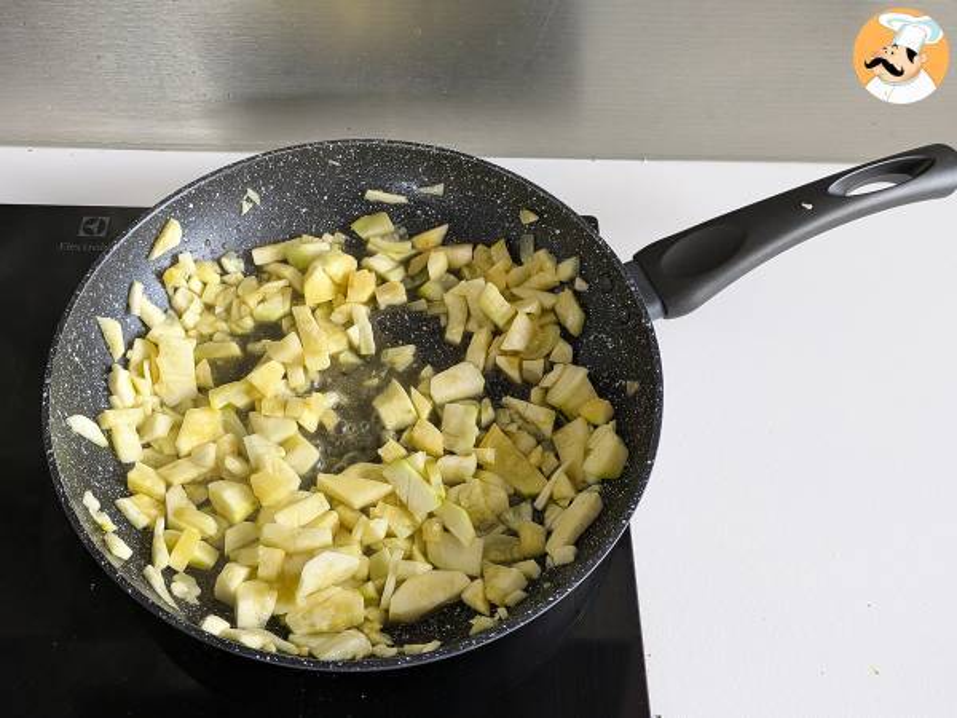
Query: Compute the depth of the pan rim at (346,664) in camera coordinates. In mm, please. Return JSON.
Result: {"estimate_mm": 670}
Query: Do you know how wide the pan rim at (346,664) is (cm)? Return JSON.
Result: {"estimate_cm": 27.5}
